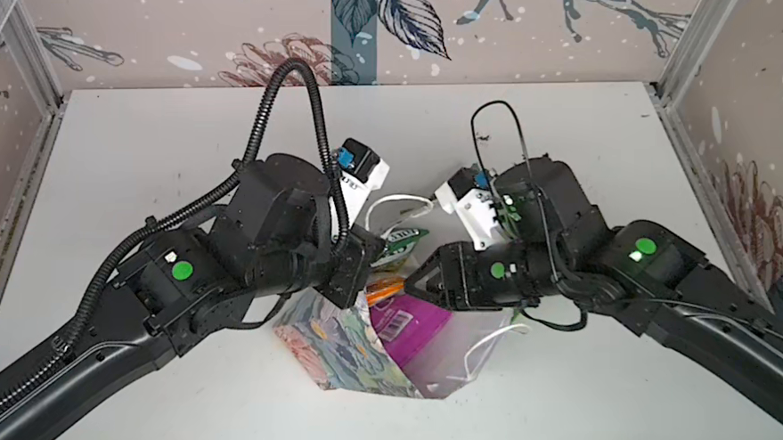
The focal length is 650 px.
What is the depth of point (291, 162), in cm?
53.7
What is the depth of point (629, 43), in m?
1.202
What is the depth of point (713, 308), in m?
0.485
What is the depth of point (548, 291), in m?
0.603
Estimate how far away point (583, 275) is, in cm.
53.7
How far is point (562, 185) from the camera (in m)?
0.564
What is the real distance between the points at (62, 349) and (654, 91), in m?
1.182
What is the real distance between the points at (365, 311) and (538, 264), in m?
0.176
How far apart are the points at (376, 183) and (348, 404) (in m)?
0.405
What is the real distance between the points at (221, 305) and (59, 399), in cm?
12.2
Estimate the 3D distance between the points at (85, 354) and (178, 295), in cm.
7.2
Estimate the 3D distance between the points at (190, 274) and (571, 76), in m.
0.987
